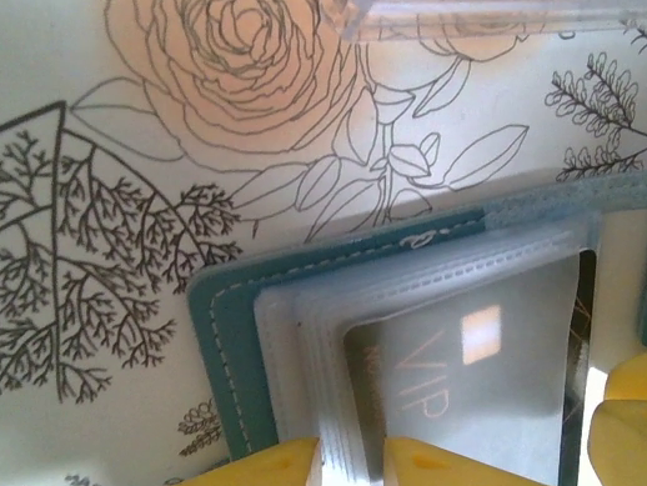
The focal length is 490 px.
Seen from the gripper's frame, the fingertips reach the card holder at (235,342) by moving 21 millimetres to the left, 25 millimetres up and 3 millimetres forward.
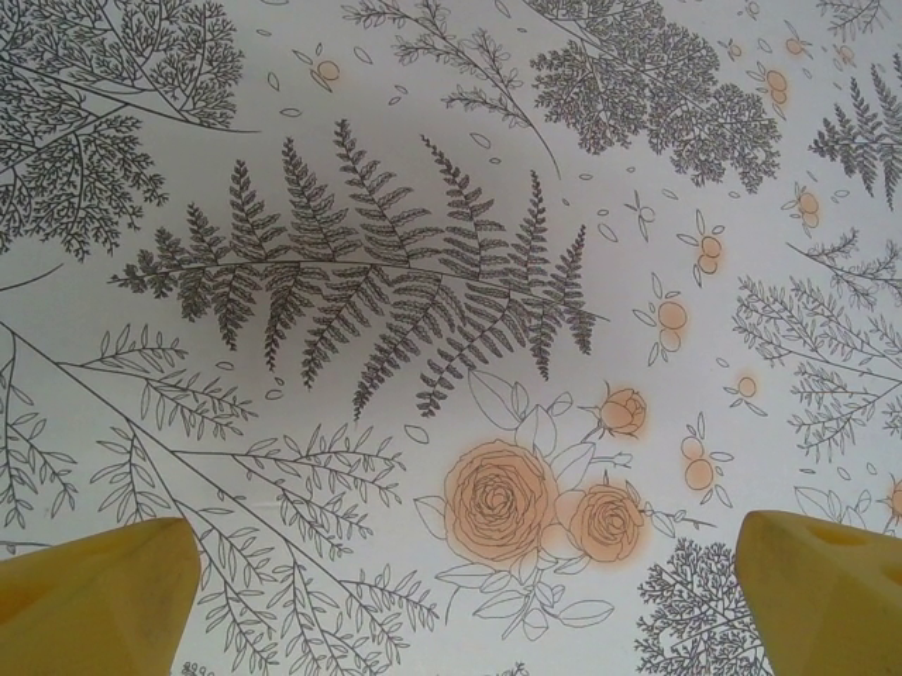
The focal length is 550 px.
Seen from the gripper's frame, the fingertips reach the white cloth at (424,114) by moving 14 millimetres to the left, 58 millimetres up and 145 millimetres forward.
